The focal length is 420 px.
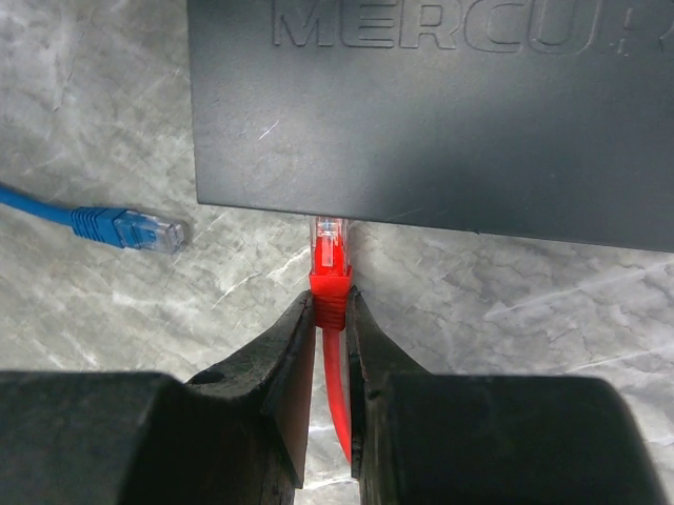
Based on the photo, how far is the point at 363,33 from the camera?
101 mm

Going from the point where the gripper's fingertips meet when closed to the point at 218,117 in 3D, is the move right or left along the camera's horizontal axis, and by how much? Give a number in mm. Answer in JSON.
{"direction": "left", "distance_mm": 29}

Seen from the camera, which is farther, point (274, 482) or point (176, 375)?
point (176, 375)

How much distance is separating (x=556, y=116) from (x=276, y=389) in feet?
0.29

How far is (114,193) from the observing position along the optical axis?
15.9cm

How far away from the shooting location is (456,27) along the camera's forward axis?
9.6 cm

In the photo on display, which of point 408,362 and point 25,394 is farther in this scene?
point 408,362

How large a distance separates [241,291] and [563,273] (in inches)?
4.49

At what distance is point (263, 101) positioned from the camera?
0.358 ft

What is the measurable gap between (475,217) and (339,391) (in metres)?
0.08

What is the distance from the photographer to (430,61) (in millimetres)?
99

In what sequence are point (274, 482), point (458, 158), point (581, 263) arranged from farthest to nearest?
1. point (581, 263)
2. point (458, 158)
3. point (274, 482)

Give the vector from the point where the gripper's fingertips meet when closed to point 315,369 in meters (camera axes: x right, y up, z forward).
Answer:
(-0.006, -0.029, 0.013)

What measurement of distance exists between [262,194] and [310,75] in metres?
0.03

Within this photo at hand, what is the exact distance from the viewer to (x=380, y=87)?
103 mm

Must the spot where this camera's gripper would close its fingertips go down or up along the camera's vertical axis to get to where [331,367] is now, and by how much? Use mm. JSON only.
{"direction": "down", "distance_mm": 24}

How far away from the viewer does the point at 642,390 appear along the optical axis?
0.14m

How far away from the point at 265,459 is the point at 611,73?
0.11 metres

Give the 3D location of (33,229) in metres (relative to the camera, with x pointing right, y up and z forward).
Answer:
(-0.132, 0.009, 0.174)

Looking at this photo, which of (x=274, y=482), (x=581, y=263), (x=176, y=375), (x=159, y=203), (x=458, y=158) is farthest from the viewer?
(x=176, y=375)

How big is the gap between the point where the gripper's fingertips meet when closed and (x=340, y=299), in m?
0.01

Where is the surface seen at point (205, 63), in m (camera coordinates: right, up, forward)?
(-0.037, 0.049, 0.109)

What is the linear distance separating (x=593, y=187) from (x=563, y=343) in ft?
0.20

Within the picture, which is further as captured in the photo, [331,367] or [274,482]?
[331,367]

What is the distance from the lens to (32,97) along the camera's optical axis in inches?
6.09

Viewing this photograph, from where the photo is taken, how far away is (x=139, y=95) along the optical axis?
14.5cm

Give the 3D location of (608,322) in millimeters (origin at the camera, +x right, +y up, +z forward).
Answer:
(86, -24, 134)
